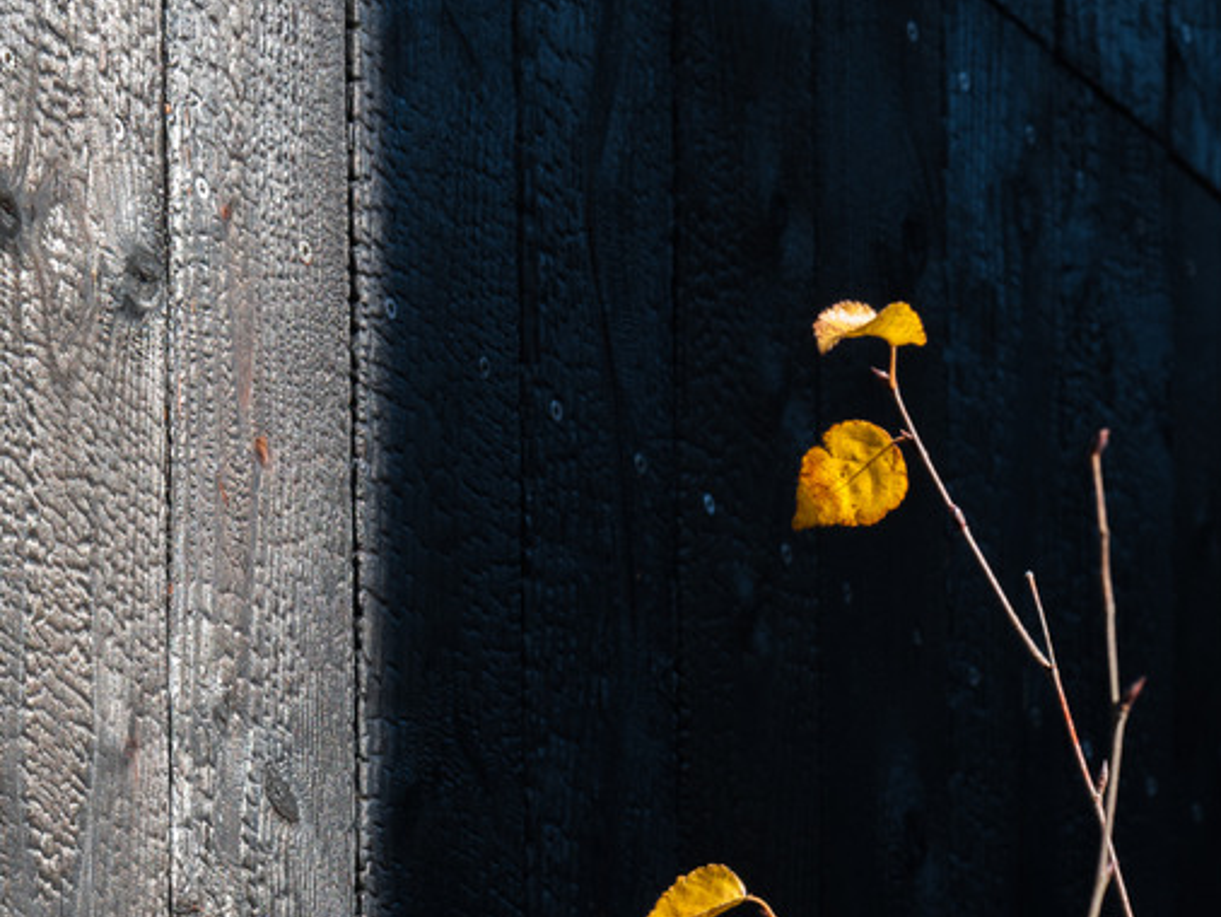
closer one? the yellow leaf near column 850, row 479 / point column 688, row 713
The yellow leaf near column 850, row 479
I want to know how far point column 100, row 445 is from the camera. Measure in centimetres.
About 142.0 cm
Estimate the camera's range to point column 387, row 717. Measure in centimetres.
About 152.4 cm
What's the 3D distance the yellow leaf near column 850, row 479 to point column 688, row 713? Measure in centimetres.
About 35.1 cm
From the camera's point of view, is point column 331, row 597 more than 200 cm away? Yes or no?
No
